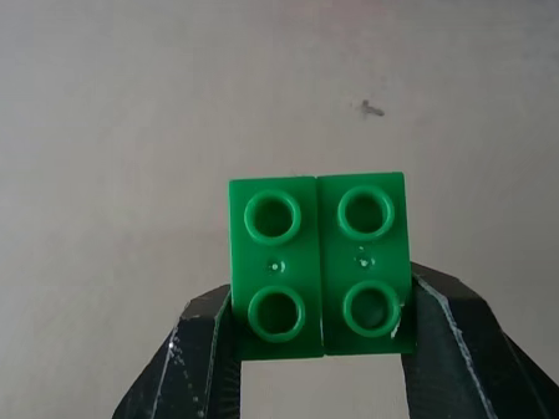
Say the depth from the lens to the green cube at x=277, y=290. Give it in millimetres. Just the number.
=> 86
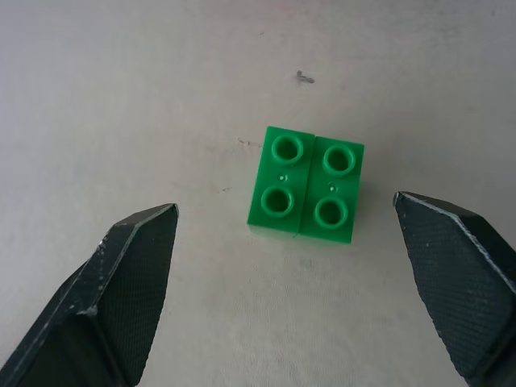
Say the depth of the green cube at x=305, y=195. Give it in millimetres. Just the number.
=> 102
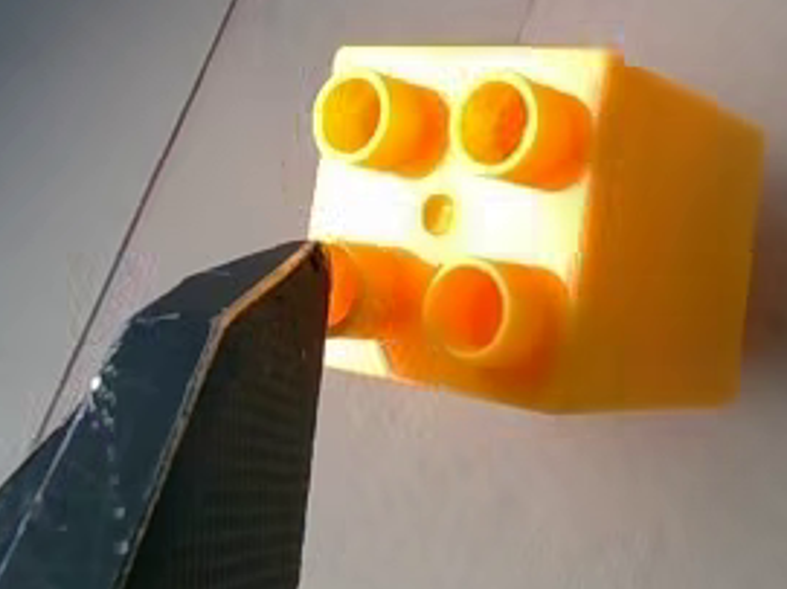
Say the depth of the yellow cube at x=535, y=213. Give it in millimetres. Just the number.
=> 101
